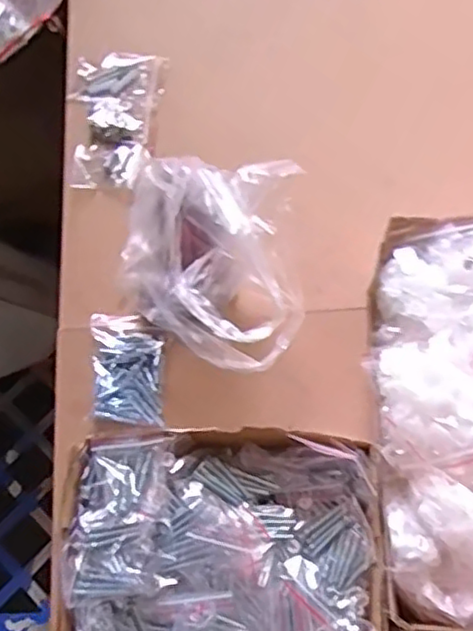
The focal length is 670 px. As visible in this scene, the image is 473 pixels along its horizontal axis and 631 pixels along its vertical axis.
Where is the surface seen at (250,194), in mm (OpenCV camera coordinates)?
(10, -84, 471)

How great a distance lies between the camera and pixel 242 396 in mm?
555

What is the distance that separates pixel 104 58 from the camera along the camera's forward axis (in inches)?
26.25

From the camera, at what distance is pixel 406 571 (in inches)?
16.84

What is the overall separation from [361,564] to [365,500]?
0.147 ft

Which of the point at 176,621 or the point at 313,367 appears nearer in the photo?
the point at 176,621

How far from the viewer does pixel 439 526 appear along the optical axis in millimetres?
430

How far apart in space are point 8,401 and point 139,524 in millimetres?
777

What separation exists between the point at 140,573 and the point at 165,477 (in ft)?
0.219

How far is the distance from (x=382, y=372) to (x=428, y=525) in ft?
0.346

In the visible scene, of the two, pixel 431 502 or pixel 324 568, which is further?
pixel 324 568

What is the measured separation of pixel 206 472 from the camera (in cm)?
49.5

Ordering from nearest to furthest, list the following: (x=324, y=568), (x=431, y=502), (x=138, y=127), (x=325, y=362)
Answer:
(x=431, y=502) < (x=324, y=568) < (x=325, y=362) < (x=138, y=127)

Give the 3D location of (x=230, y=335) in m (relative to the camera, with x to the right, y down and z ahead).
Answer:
(-0.004, 0.014, 0.467)

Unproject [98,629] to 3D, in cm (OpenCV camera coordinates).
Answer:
(-9.3, 21.1, 44.8)

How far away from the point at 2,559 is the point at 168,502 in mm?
731

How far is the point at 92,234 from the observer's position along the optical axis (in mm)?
619

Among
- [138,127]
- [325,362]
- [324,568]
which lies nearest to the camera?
[324,568]

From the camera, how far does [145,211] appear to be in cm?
53.5

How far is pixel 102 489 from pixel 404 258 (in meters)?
0.278

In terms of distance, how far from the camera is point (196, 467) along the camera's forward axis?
19.55 inches

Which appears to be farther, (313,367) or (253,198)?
(313,367)

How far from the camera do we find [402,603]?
433 mm
